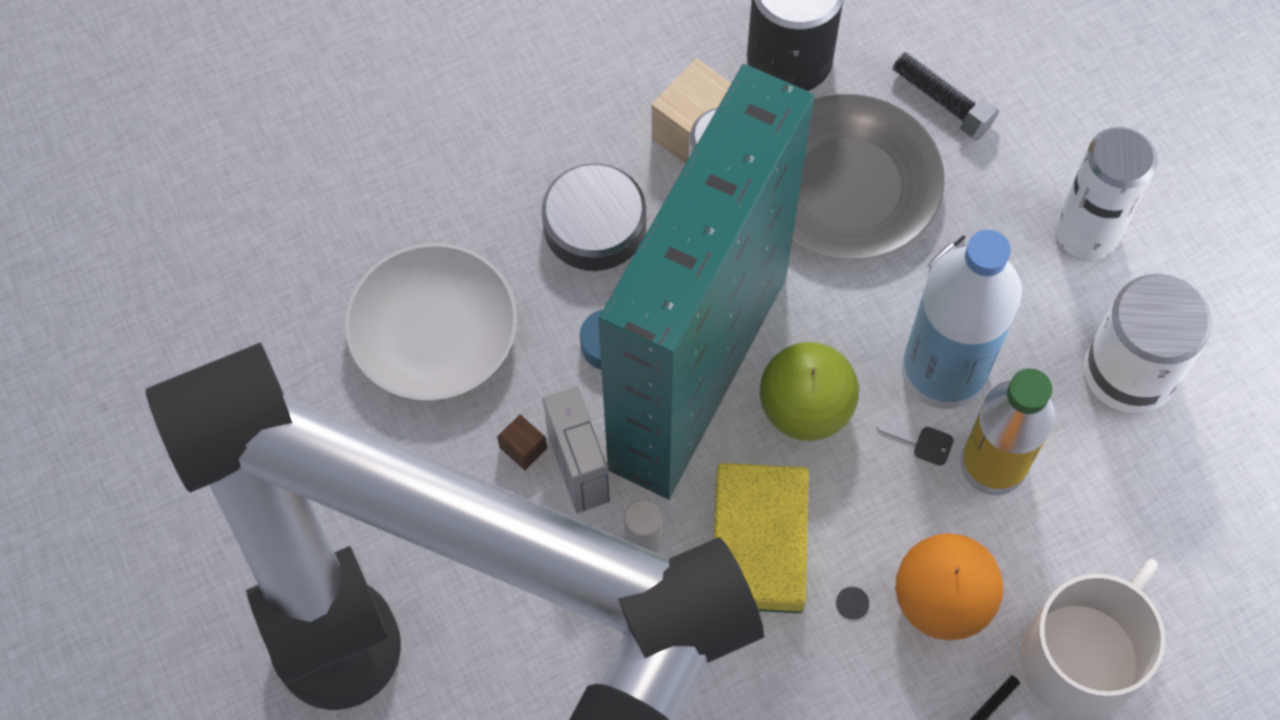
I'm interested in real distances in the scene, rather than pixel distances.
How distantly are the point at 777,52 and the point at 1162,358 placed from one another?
401 millimetres

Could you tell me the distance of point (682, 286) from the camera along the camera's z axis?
4.048ft

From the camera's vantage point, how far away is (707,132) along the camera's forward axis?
1.28 m

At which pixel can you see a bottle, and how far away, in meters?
(962,322), 1.372 meters

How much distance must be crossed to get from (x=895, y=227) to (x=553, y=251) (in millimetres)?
280

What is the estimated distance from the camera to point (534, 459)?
4.903 ft

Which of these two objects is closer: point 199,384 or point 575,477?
point 199,384

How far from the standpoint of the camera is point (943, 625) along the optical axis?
4.567 feet

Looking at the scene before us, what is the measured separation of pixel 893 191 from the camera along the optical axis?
5.203 ft

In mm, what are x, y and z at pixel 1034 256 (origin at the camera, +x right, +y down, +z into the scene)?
(322, -85, 1567)

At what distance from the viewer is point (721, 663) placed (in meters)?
1.44

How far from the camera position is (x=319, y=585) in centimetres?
130.5

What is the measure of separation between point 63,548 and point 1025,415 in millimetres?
734

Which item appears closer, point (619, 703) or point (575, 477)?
point (619, 703)

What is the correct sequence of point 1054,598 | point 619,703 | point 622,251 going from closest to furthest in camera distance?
point 619,703, point 1054,598, point 622,251

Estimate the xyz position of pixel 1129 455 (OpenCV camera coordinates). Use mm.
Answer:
(383, 75, 1499)

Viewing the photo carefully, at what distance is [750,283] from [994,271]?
177 mm

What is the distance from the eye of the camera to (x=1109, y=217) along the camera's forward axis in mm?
1489
